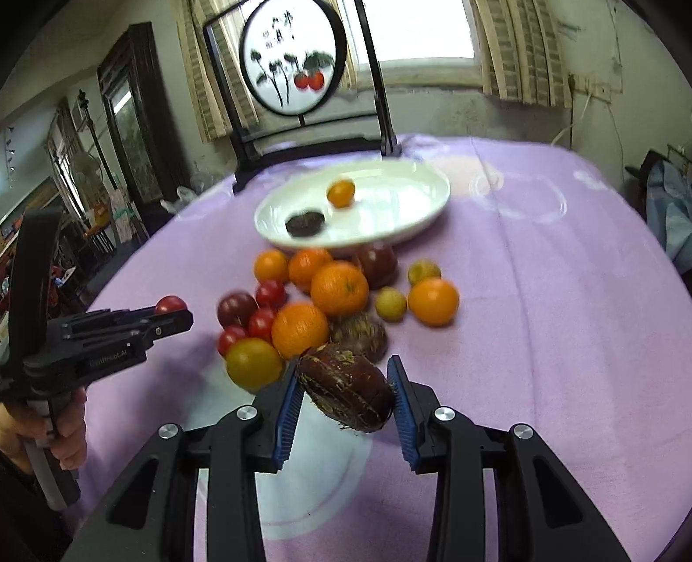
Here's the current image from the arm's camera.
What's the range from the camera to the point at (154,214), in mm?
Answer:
1481 mm.
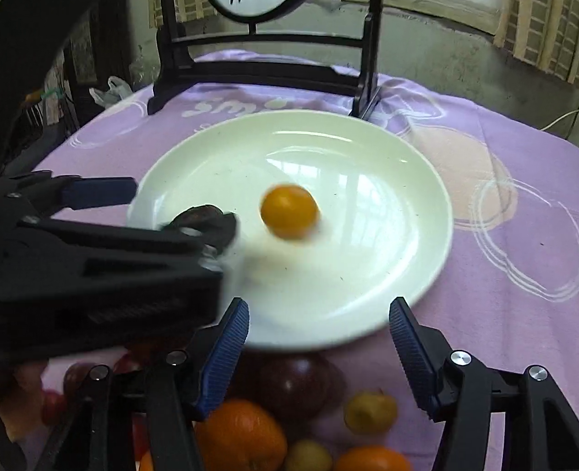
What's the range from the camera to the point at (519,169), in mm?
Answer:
249 mm.
